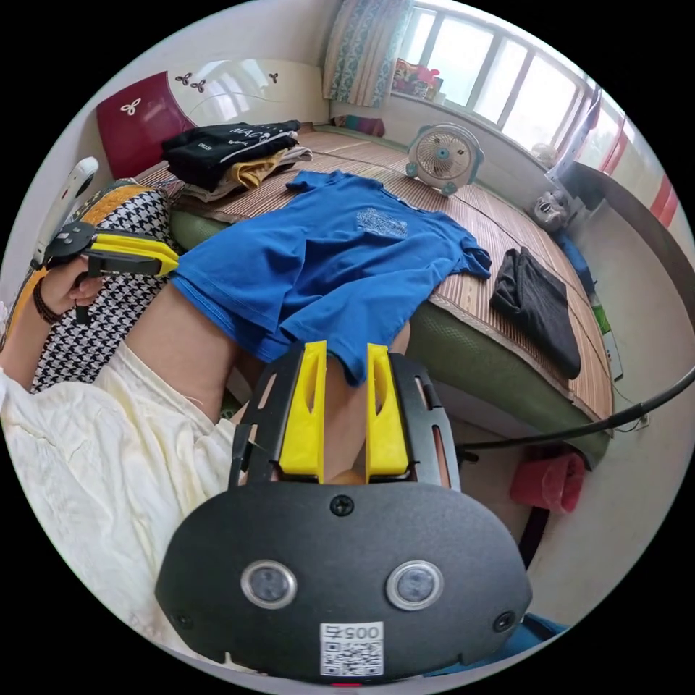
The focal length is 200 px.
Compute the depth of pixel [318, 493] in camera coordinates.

0.047 m.

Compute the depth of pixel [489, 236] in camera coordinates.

0.596 m.

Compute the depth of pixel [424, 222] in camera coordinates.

0.527 m.

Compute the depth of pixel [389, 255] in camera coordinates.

0.428 m.

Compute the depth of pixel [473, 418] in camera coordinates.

0.808 m.

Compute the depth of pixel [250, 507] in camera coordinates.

0.042 m.

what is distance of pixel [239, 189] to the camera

0.484 m.

